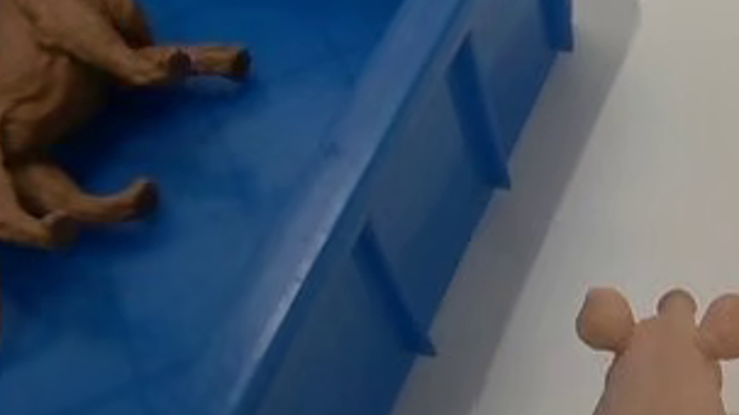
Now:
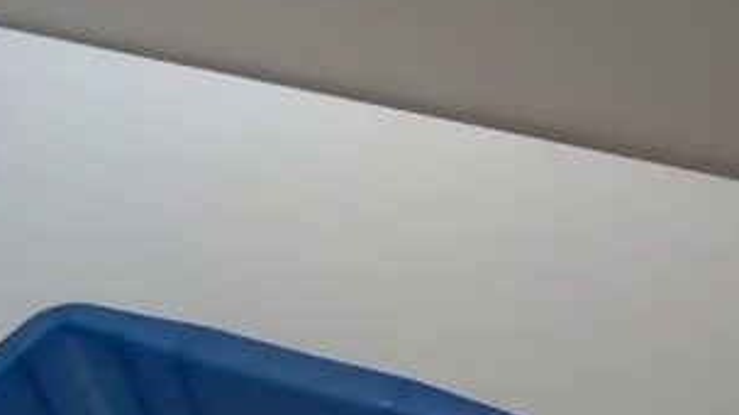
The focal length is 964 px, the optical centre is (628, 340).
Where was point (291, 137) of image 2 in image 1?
out of view
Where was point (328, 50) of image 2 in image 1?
out of view
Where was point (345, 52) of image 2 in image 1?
out of view
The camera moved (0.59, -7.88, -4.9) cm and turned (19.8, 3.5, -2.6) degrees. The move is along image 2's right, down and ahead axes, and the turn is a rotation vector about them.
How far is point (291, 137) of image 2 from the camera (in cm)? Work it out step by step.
In image 1: out of view, so can't triangulate
Estimated depth ≈ 51.7 cm
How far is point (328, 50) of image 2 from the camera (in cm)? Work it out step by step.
In image 1: out of view, so can't triangulate
Estimated depth ≈ 54.9 cm
